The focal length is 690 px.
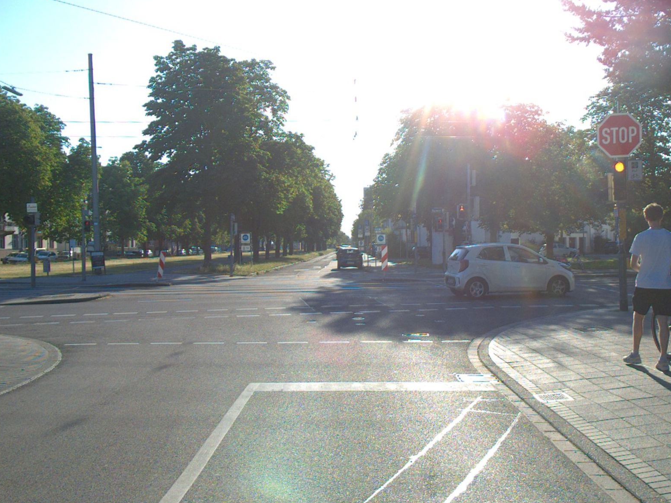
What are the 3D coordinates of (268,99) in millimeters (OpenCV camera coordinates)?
(-5030, -10883, 52397)

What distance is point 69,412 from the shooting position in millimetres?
6578

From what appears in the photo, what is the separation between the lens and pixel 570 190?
1433 inches

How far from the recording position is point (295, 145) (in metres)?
55.5

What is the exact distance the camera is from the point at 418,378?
8454 mm

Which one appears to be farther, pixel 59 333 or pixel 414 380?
pixel 59 333

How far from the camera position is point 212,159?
145 ft

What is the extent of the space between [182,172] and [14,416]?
37988 millimetres

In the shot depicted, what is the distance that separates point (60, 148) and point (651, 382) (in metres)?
73.6

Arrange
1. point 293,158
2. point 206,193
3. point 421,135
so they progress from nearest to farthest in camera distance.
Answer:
point 206,193 → point 421,135 → point 293,158

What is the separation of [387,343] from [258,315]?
5.13m

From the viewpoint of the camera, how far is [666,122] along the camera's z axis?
128ft

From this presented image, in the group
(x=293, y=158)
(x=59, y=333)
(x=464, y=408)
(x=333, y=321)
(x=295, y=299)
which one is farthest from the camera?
(x=293, y=158)

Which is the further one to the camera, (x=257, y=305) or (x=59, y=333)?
(x=257, y=305)

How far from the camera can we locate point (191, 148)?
41.7 meters

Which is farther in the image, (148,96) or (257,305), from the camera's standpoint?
(148,96)

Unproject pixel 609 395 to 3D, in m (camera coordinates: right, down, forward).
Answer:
(2.80, 1.40, 6.95)

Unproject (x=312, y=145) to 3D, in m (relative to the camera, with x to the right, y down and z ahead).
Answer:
(-1.82, -8.03, 55.34)

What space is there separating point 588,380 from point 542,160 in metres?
31.4

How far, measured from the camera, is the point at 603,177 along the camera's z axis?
37674 millimetres

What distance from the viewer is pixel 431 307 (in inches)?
659

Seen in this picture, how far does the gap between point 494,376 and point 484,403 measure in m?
1.63

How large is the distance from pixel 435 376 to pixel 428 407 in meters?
1.79
